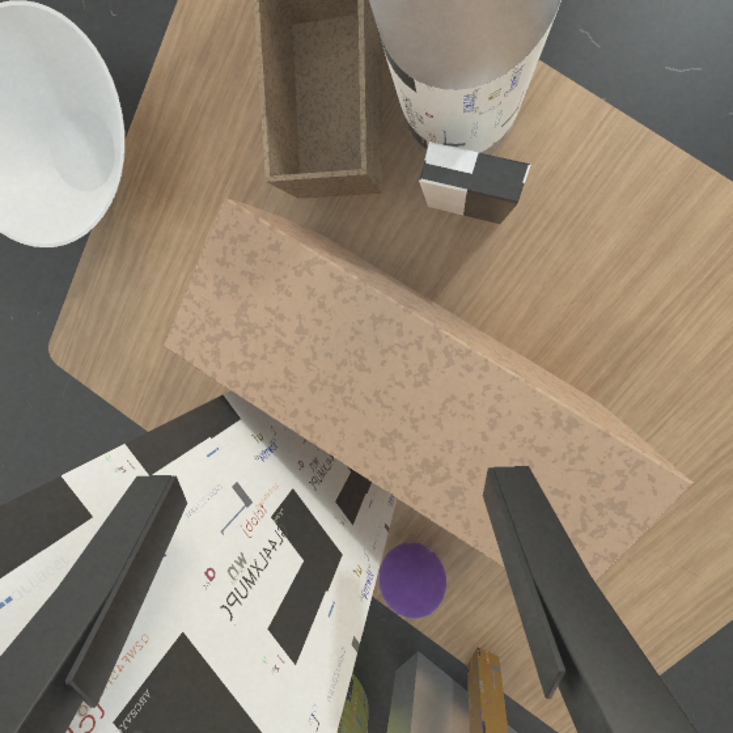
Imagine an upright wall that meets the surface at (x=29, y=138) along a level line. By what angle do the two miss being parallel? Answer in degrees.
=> 50
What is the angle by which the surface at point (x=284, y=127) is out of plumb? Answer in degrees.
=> 0
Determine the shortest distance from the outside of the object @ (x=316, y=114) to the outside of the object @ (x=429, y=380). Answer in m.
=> 0.015
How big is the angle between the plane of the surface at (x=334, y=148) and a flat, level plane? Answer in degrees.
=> 0
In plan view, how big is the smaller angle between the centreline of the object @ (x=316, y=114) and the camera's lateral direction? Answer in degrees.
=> 89
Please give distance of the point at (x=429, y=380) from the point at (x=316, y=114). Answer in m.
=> 0.162
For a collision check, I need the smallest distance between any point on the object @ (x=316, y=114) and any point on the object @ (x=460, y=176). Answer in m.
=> 0.026
